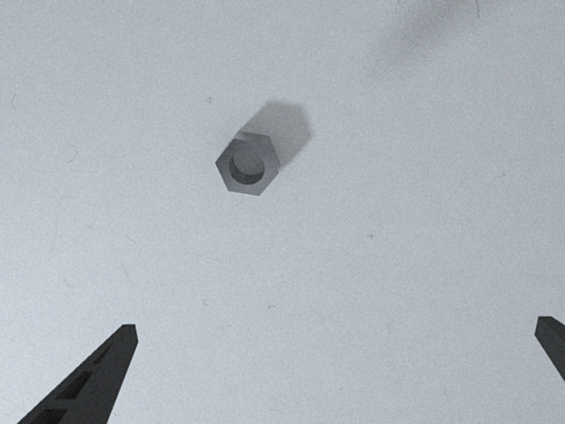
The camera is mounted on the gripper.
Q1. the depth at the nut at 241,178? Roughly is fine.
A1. 17 cm

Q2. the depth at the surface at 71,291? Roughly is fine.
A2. 20 cm

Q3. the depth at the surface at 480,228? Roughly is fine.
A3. 17 cm

